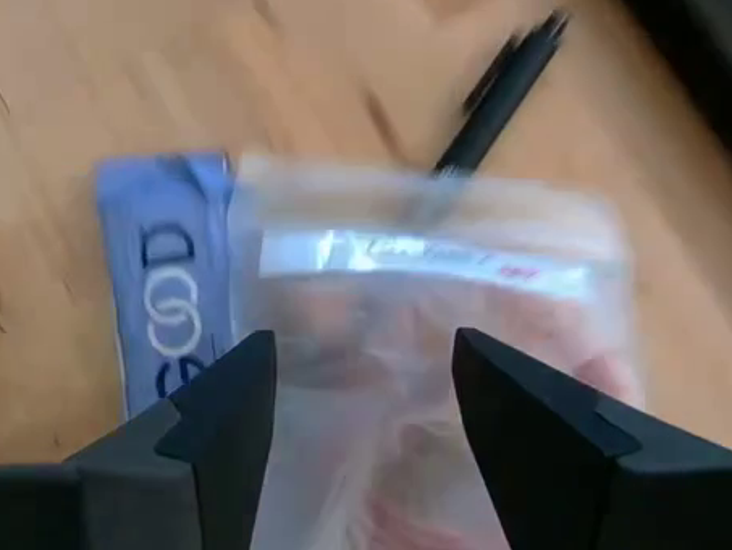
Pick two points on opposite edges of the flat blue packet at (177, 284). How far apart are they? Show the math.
Actual span ≈ 2.8 cm
Edges: (112, 289), (228, 281)
Span in the image = √((228 − 112)² + (289 − 281)²) = 116 px
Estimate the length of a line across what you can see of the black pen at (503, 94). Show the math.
Actual span ≈ 1.3 cm
Edges: (482, 79), (519, 105)
Span in the image = √((519 − 482)² + (105 − 79)²) = 45 px
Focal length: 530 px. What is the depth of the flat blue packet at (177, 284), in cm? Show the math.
Distance = focal length × actual span / span in the image = 530 × 2.8 / 116 = 12.8 cm
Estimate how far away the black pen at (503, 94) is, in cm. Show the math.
Distance = focal length × actual span / span in the image = 530 × 1.3 / 45 = 15.3 cm
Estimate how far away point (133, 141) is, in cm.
14.2
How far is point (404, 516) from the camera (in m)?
0.132
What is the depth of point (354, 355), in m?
0.134
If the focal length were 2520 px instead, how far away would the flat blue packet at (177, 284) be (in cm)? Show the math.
Distance = focal length × actual span / span in the image = 2520 × 2.8 / 116 = 60.8 cm
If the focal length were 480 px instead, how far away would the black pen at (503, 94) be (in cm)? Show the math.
Distance = focal length × actual span / span in the image = 480 × 1.3 / 45 = 13.9 cm
